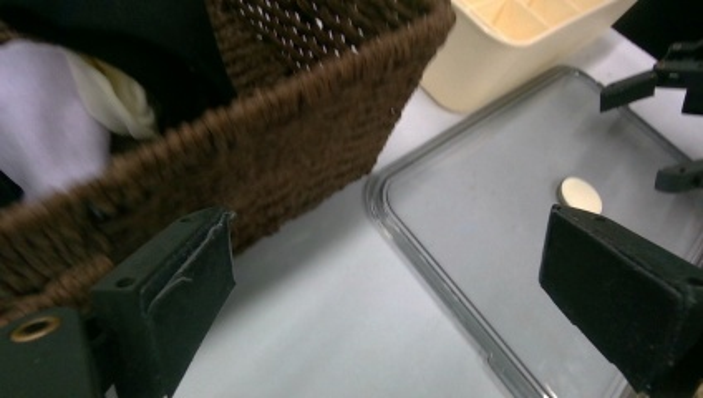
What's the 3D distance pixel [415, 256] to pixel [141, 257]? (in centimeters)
17.8 cm
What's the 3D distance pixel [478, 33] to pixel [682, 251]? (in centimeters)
23.7 cm
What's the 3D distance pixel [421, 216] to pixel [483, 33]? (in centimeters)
12.5 cm
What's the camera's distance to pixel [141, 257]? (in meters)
0.067 m
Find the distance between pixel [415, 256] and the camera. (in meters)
0.224 m
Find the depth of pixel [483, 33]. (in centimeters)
23.1 cm
